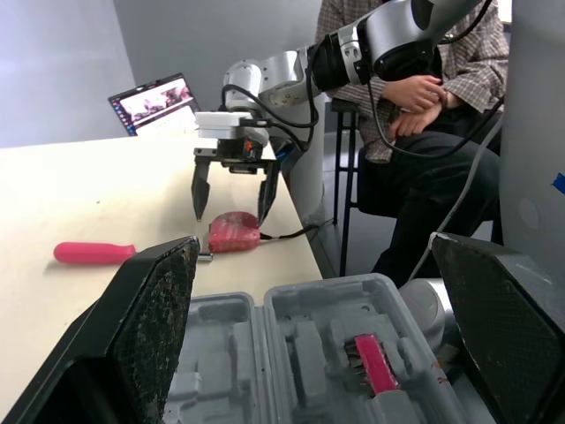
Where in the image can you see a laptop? (159, 100)
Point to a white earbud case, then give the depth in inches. I don't see the white earbud case anywhere in the frame.
